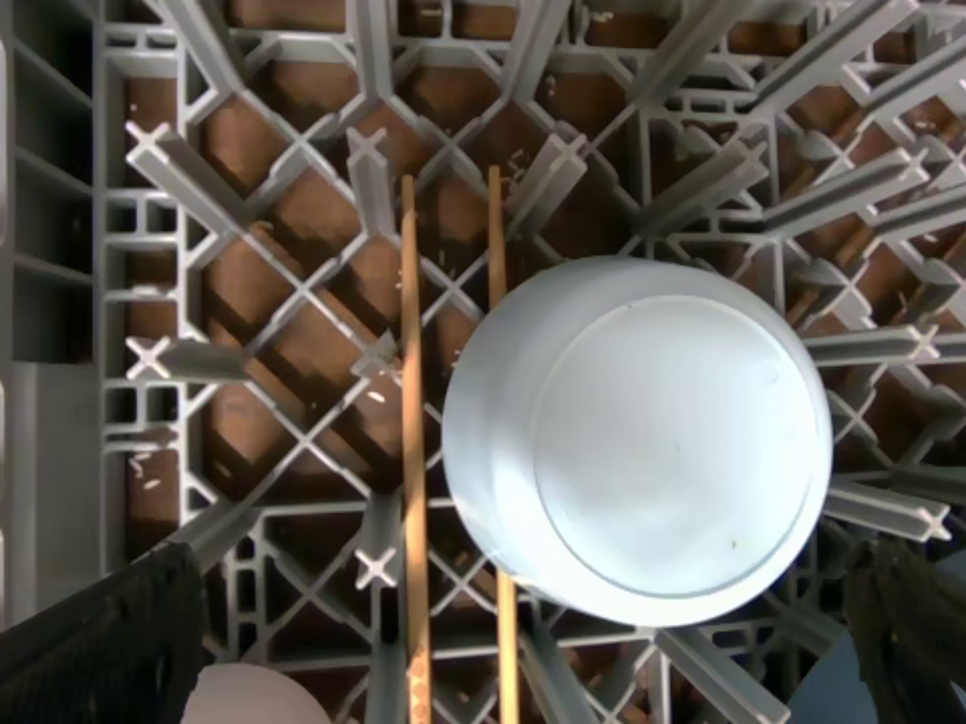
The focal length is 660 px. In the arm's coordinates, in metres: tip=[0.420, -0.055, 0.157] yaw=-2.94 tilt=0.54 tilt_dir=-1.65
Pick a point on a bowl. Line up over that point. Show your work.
Bowl: at (638, 435)
Going straight down, the gripper lands at: (454, 503)
Gap right in the image ≈ 0.045 m
Gap up in the image ≈ 0.021 m
Image right, in the arm's axes = (cos(yaw), sin(yaw)) = (cos(-2.94), sin(-2.94)) = (-0.980, -0.200)
Image up, in the arm's axes = (-sin(yaw), cos(yaw)) = (0.200, -0.980)
Move = gap right × image right + gap up × image up = 0.045 × (-0.980, -0.200) + 0.021 × (0.200, -0.980) = (-0.040, -0.030) m
Goal = tip + move = (0.420, -0.055) + (-0.040, -0.030) = (0.380, -0.085) m
Distance to move = √((-0.040)² + (-0.030)²) = 0.050 m
Lined up before moving (within 0.02 m)? 0.050 ≥ 0.02, so no
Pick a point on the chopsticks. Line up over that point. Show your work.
Chopsticks: at (409, 403)
Going straight down, the gripper lands at: (454, 503)
Gap right in the image ≈ -0.014 m
Gap up in the image ≈ 0.031 m
Image right, in the arm's axes = (cos(yaw), sin(yaw)) = (cos(-2.94), sin(-2.94)) = (-0.980, -0.200)
Image up, in the arm's axes = (-sin(yaw), cos(yaw)) = (0.200, -0.980)
Move = gap right × image right + gap up × image up = -0.014 × (-0.980, -0.200) + 0.031 × (0.200, -0.980) = (0.020, -0.028) m
Goal = tip + move = (0.420, -0.055) + (0.020, -0.028) = (0.440, -0.083) m
Distance to move = √(0.020² + (-0.028)²) = 0.034 m
Lined up before moving (within 0.02 m)? 0.034 ≥ 0.02, so no
